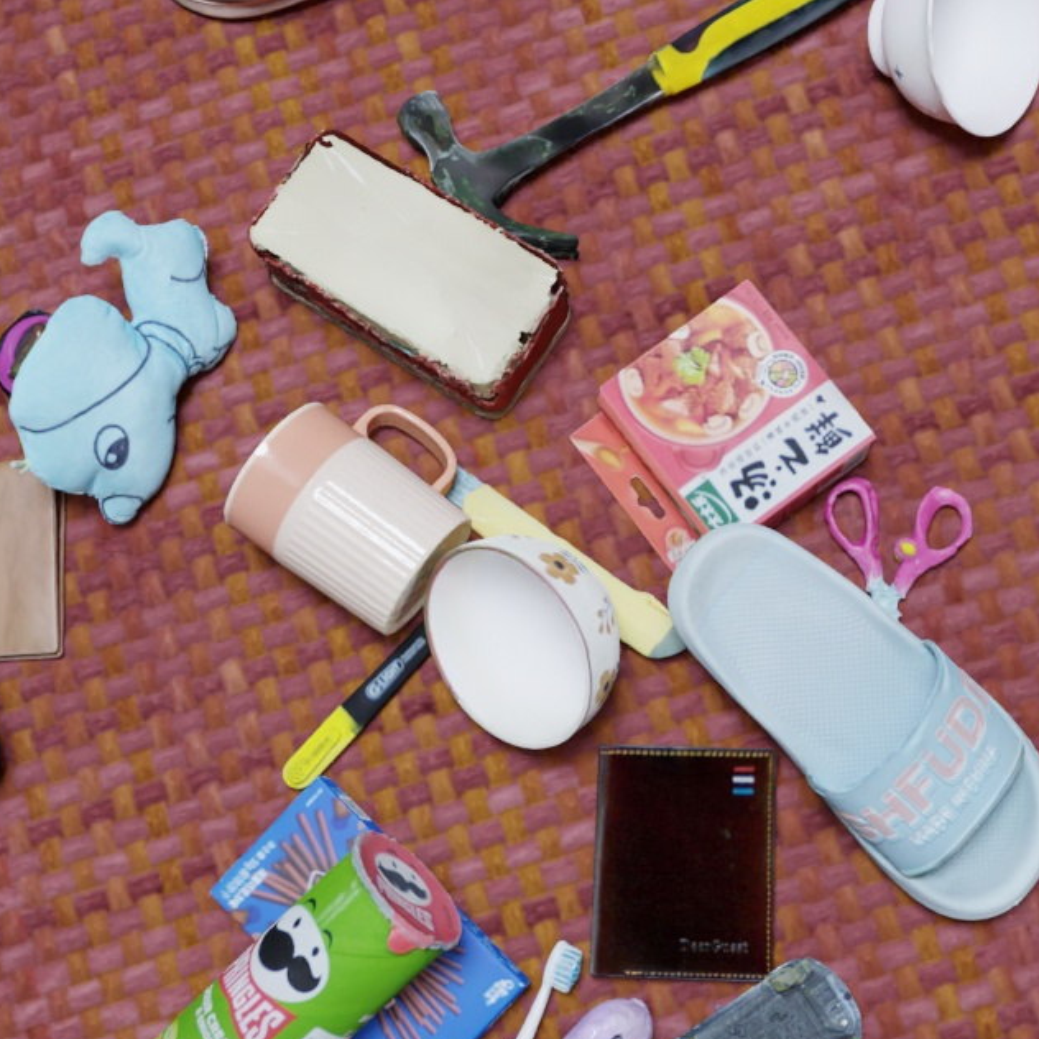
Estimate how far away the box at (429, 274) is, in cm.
83.0
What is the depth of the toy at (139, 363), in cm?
82.8
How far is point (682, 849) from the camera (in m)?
0.787
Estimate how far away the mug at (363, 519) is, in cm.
81.6
